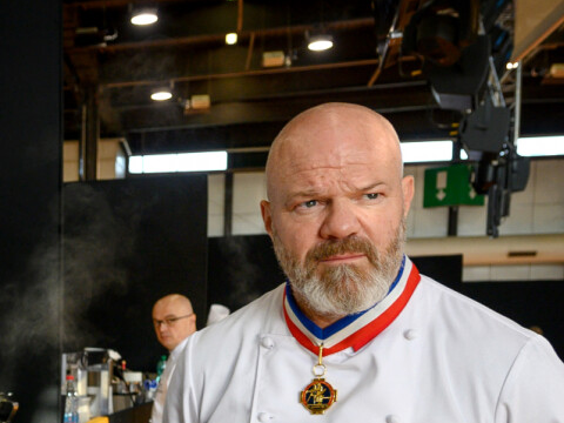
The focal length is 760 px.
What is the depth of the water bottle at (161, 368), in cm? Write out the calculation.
Endpoints: (165, 355), (157, 381)
True size ≈ 23.3 cm
Size in the image = √((165 - 157)² + (381 - 355)²) = 27 px
Depth = focal length · true size / size in the image = 760 · 23.3 / 27 = 655.9 cm
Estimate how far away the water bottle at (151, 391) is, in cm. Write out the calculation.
Endpoints: (150, 379), (150, 401)
True size ≈ 16.7 cm
Size in the image = 401 - 379 = 22 px
Depth = focal length · true size / size in the image = 760 · 16.7 / 22 = 576.9 cm
